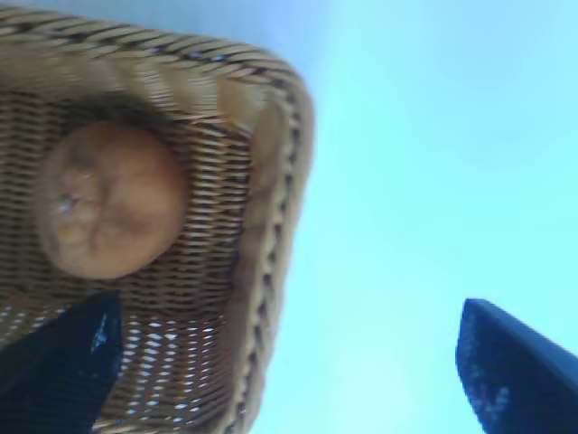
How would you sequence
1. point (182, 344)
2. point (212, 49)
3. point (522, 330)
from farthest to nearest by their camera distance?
point (182, 344)
point (212, 49)
point (522, 330)

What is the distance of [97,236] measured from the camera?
238mm

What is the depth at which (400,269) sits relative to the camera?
0.302 metres

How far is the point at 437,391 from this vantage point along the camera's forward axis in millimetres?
311

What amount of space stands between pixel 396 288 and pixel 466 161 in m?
0.093

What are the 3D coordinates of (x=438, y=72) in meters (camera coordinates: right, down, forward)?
(0.091, -0.083, 0.289)

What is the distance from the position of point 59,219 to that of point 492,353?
0.209 metres

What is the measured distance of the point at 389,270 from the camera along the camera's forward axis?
301 mm

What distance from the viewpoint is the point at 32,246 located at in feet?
0.952

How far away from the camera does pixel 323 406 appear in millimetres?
310

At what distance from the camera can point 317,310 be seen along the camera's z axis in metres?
0.302

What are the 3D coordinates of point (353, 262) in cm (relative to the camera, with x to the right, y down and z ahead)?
(4.0, 3.6, 30.0)

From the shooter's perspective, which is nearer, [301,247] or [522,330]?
[522,330]

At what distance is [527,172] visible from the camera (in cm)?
29.7

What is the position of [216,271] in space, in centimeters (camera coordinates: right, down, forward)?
(-4.8, 4.1, 29.2)

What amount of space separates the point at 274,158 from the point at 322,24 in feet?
0.374

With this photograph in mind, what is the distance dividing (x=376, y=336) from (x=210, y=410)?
12.2 centimetres

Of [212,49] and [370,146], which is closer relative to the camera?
[212,49]

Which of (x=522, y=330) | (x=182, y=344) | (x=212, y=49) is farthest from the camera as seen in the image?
(x=182, y=344)

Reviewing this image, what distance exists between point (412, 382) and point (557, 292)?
0.366 ft

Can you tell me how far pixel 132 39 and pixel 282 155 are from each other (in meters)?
0.081

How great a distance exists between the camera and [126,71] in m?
0.223

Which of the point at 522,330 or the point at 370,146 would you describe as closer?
the point at 522,330
